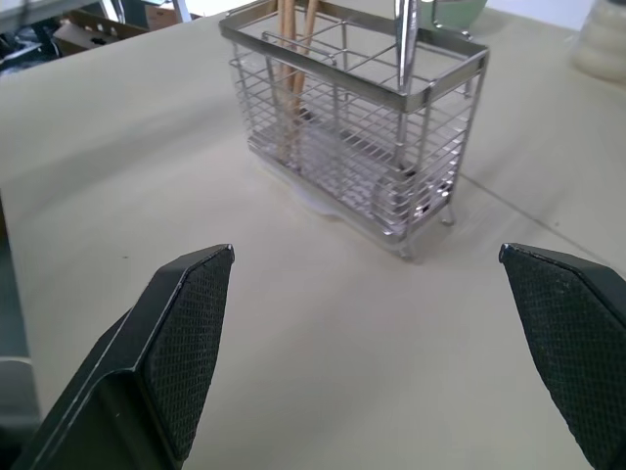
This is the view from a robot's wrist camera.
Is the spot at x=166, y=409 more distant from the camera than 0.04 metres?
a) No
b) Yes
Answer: b)
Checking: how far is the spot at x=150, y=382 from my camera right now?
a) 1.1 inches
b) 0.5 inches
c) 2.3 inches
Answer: c)
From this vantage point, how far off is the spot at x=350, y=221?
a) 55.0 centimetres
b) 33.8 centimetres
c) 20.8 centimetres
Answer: b)
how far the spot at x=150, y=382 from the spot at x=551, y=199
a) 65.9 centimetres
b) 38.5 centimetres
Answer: b)
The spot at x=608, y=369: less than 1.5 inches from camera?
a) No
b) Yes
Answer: a)
